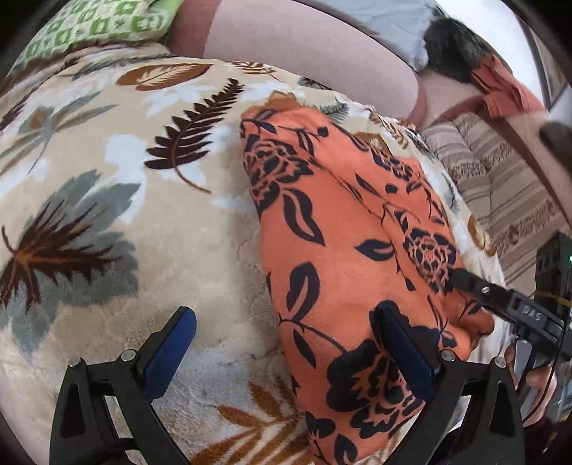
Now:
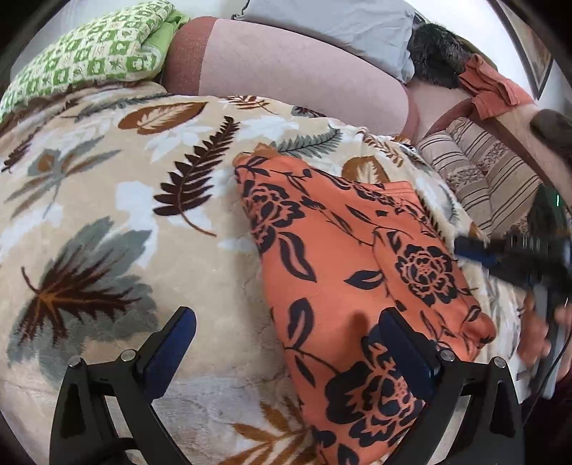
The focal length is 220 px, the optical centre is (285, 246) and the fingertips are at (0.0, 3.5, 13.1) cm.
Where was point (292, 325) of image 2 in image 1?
[292, 294]
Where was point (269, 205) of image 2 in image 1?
[274, 160]
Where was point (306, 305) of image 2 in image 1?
[310, 271]
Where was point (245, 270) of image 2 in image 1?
[240, 232]
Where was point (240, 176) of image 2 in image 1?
[245, 130]
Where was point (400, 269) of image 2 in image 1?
[408, 249]
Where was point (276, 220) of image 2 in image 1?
[281, 175]
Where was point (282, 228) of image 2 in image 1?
[288, 184]
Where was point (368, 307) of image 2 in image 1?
[379, 280]
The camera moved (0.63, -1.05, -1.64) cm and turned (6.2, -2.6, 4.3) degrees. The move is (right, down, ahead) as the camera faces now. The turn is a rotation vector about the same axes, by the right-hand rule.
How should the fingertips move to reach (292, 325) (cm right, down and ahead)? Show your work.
Match in image 1: (292, 294)
Lens distortion: small
Without the rotation = (292, 294) rotated by (-6.2, 2.6, -4.3) degrees = (307, 319)
Shift in x = 307 - 292 = 15 px
Pixels from centre = 307 - 285 = 22 px
Depth = (focal length * move right - pixels from centre * move ahead) / shift = (220 * 0.63 - 22 * (-1.64)) / 15 = (138.6 - (-36.08)) / 15 = 174.68 / 15 = 11.6 cm
Right of the camera ≈ 0.4 cm
Down from the camera ≈ 4.4 cm
Offset = (right, down, depth) - fingertips = (0.4, 4.4, 11.6) - (0.0, 3.5, 13.1) = (0.4, 0.9, -1.5) cm
Between the fingers? yes
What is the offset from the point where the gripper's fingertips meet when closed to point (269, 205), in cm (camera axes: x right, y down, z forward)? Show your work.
Match in image 1: (274, 160)
Lens distortion: too large to triangulate
Depth ≈ 15.8 cm
Right of the camera = (x - centre x) * depth / focal length = (269 - 285) * 15.8 / 220 = -1.1 cm
Down from the camera = (y - centre y) * depth / focal length = (205 - 246) * 15.8 / 220 = -2.9 cm
Offset = (right, down, depth) - fingertips = (-1.1, -2.9, 15.8) - (0.0, 3.5, 13.1) = (-1.1, -6.4, 2.7) cm
Between the fingers? no
